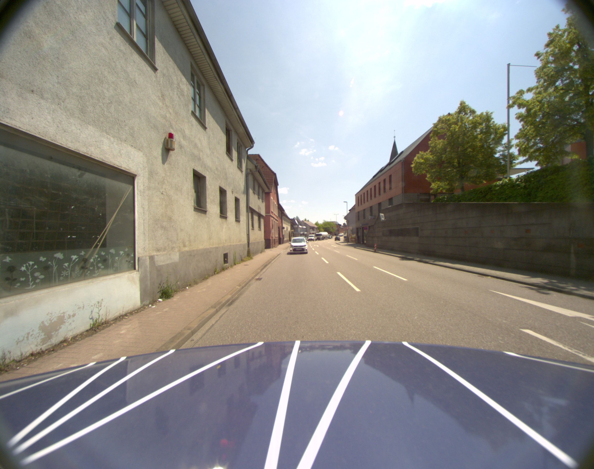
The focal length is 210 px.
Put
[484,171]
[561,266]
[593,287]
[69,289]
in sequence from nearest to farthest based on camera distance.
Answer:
[69,289] < [593,287] < [561,266] < [484,171]

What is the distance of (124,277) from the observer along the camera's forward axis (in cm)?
382

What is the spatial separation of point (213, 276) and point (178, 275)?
225cm

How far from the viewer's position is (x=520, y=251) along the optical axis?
27.5ft

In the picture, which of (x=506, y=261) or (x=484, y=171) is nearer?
(x=506, y=261)

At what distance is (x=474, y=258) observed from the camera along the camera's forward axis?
34.7ft

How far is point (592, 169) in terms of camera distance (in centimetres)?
796

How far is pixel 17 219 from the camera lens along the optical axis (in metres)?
2.74

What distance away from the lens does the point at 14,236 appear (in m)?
2.71

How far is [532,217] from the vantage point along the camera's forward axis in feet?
26.1

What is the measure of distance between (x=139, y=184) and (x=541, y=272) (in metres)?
12.7

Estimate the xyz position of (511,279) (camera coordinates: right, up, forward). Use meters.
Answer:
(7.77, -1.56, 7.59)

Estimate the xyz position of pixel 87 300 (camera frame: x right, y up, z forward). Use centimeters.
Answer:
(-311, -93, 308)

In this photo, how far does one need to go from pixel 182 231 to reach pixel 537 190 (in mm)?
15113

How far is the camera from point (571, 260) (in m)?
6.80

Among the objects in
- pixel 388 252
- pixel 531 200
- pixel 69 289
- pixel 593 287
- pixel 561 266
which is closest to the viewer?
pixel 69 289

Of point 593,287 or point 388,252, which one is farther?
point 388,252

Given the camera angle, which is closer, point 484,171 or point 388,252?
point 484,171

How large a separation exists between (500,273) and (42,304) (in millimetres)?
13113

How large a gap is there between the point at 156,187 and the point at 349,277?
692 centimetres

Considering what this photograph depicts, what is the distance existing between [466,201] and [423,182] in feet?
28.0

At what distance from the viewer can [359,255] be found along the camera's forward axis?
17341 mm

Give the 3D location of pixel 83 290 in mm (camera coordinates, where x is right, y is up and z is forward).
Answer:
(-3193, -790, 3101)
